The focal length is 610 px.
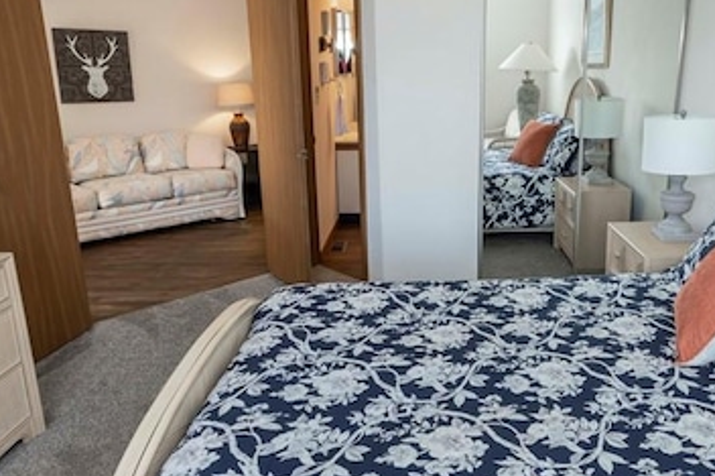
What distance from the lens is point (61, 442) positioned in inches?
105

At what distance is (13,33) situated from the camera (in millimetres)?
3077

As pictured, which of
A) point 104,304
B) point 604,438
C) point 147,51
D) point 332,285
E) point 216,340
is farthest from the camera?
point 147,51

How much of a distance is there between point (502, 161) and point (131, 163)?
12.2ft

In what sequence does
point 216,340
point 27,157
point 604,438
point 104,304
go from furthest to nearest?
1. point 104,304
2. point 27,157
3. point 216,340
4. point 604,438

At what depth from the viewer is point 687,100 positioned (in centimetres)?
323

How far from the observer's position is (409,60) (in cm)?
346

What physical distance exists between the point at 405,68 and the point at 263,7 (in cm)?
109

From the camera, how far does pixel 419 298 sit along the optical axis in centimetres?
222

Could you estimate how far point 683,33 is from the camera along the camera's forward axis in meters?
3.22

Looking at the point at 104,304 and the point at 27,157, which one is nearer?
the point at 27,157

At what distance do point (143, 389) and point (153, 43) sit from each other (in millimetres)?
4427

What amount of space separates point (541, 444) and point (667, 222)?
1920mm

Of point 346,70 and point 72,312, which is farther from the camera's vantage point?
point 346,70

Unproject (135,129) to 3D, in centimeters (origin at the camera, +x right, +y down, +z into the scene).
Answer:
(-221, -111, 646)

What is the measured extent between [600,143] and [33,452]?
10.7 ft

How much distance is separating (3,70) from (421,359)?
2.48 meters

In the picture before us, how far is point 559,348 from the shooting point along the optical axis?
5.86 ft

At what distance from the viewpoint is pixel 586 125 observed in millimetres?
3474

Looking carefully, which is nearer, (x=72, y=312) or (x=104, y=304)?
(x=72, y=312)

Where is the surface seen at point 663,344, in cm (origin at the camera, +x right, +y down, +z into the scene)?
(93, 33, 176)

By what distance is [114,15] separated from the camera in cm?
619

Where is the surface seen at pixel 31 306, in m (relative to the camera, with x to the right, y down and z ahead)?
(-1.57, 0.33, 3.22)
